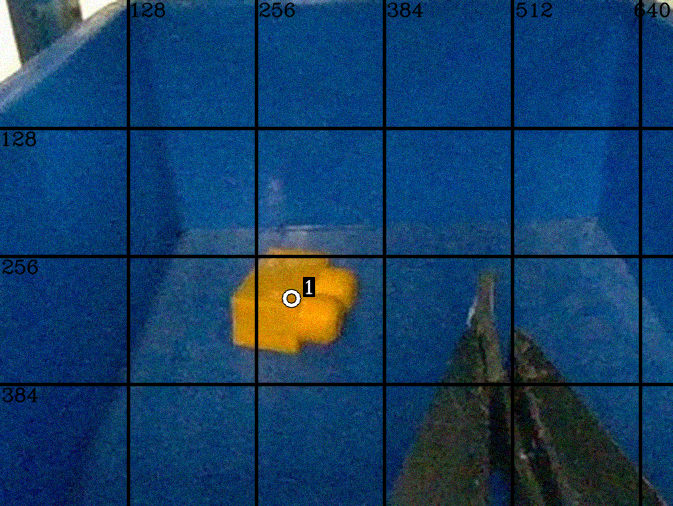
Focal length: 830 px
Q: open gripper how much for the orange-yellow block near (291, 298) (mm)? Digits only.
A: 65
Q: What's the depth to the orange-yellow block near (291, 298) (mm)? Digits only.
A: 459
